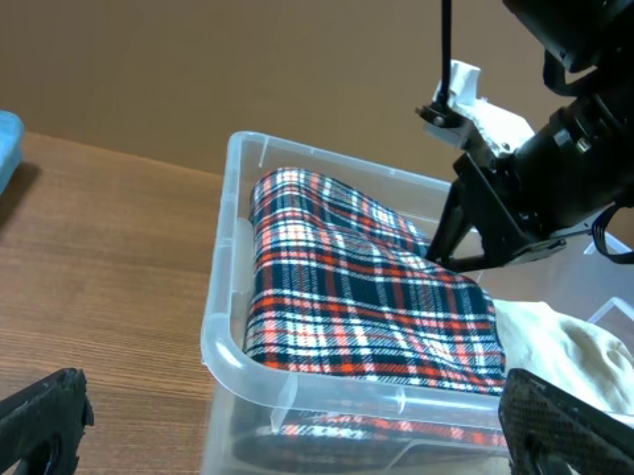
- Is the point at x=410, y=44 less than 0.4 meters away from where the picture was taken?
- no
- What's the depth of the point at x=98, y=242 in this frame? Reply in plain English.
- Estimated at 0.395 meters.
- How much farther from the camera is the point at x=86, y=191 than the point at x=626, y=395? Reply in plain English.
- Close to 0.128 meters.
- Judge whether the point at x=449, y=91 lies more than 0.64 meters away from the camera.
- no
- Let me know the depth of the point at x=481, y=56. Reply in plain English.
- The camera is 0.554 meters from the point at x=481, y=56.
